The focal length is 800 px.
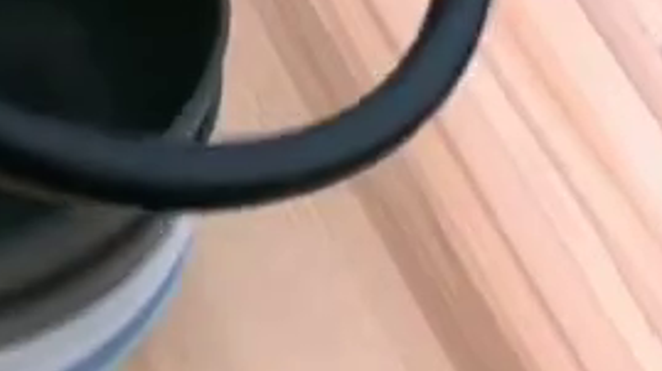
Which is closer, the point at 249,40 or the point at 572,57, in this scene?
the point at 249,40

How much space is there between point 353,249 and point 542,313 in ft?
0.28

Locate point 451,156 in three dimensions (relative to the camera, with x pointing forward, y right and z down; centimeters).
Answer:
(37.5, 5.1, -1.2)

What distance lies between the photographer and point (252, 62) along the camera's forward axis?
36.9 centimetres

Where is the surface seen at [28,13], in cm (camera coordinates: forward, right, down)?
(20.5, -7.9, -4.5)

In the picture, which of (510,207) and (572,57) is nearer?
(510,207)

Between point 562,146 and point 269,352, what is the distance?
16.6 centimetres

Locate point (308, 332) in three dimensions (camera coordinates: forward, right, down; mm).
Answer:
(332, -10, 62)

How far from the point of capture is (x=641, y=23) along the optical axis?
1.388ft

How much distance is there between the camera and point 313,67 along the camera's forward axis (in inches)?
14.74

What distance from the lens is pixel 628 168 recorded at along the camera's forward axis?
395 mm

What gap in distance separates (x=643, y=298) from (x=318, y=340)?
0.480ft

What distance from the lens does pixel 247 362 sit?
1.054 ft

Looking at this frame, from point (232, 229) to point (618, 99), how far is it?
0.19 metres

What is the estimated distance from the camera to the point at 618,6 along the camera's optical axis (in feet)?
1.39

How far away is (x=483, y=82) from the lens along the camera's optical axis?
39.2 cm

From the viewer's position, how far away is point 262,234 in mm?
342

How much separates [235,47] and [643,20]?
7.74 inches

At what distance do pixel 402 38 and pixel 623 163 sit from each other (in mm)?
115

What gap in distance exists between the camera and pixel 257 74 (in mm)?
367
